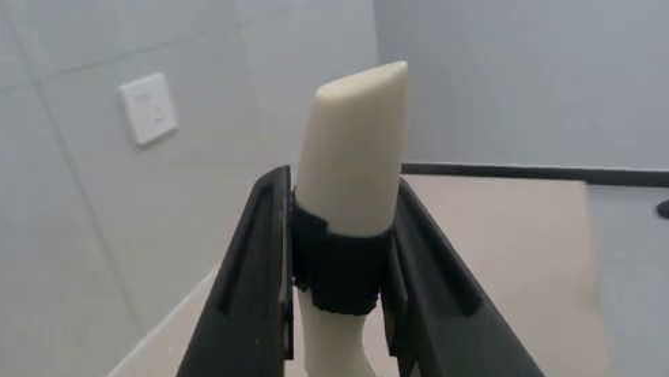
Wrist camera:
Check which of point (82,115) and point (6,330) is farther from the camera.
point (82,115)
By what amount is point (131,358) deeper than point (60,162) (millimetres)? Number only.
118
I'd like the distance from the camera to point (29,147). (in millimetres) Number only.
480
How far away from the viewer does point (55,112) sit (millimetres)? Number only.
506
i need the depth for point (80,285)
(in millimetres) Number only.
552
